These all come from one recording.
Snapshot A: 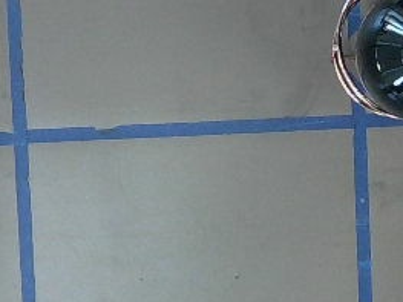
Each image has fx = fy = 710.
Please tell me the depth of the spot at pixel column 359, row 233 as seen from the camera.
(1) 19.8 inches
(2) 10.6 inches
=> 1
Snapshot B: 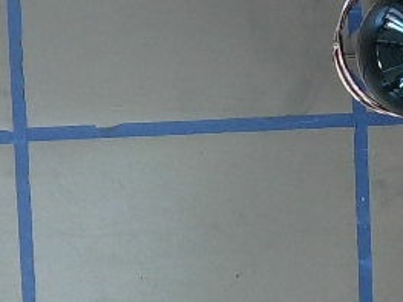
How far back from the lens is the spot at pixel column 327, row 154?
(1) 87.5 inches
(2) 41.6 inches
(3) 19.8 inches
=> 3
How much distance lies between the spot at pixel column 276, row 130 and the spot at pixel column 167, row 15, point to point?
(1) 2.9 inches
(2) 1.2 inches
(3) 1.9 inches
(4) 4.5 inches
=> 4
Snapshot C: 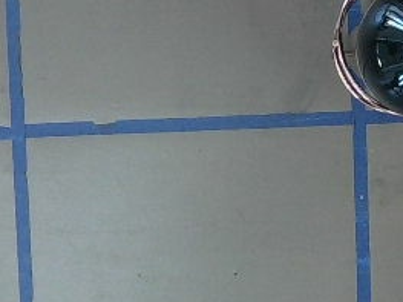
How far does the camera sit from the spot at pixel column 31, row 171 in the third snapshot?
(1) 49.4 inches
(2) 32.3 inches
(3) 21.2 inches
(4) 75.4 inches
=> 3
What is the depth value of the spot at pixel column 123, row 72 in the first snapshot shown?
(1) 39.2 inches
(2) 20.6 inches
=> 2
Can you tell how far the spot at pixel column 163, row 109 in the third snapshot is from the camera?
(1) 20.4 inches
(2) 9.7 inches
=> 1
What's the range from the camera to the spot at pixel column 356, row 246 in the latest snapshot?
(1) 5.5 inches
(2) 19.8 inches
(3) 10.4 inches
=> 2
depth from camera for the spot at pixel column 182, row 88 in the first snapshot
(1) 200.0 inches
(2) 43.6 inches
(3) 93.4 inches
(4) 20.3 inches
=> 4
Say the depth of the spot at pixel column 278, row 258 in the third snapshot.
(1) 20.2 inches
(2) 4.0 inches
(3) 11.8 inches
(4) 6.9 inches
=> 1
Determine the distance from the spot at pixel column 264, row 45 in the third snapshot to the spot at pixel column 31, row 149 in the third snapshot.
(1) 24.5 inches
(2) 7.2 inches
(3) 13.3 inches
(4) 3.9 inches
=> 2
